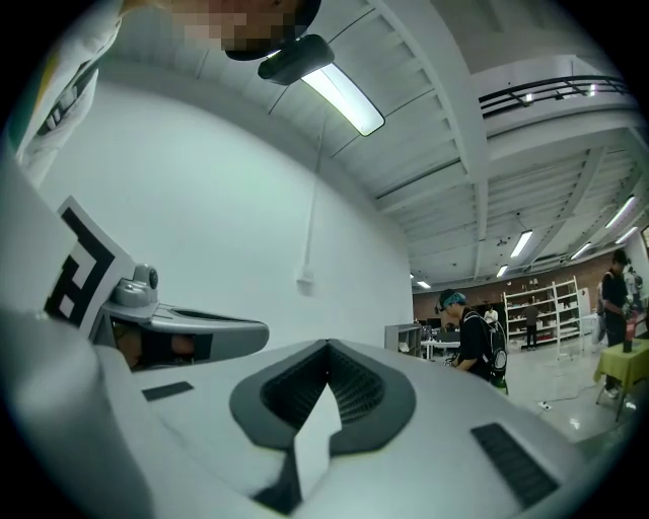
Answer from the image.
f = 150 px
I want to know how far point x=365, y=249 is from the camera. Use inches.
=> 54.2 inches
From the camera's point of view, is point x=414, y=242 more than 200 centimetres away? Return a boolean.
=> True
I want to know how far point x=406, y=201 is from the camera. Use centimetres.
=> 153.7 centimetres
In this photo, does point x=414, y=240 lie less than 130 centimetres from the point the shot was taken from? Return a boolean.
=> False
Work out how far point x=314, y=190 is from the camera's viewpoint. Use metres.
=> 1.070 metres
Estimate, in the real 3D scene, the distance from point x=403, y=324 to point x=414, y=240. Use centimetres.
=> 175.4 centimetres
